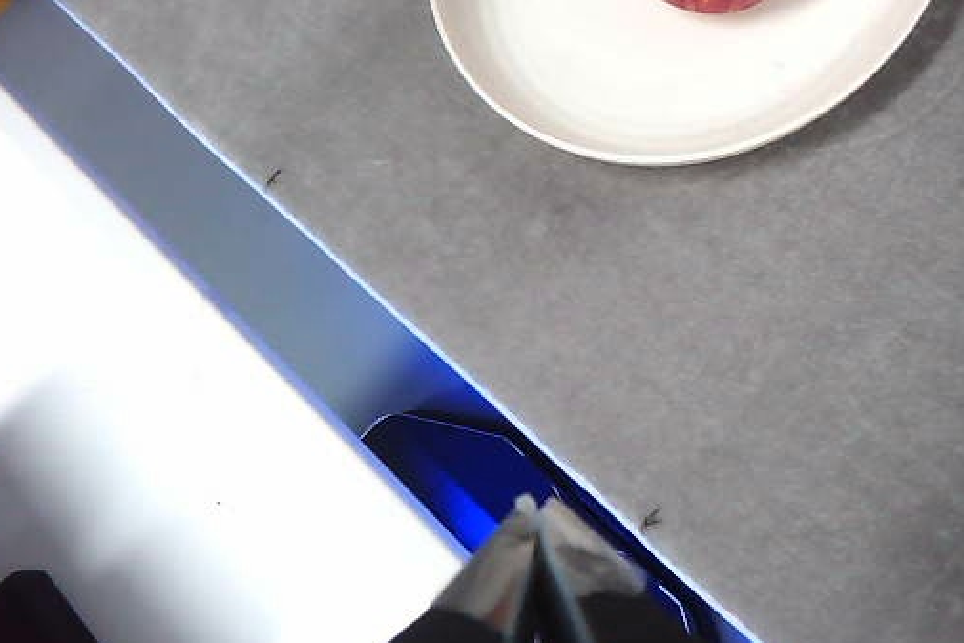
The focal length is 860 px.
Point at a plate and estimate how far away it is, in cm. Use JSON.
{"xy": [552, 21], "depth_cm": 36.0}
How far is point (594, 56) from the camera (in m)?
0.353
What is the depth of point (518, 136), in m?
0.357
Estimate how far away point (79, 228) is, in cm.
39.9
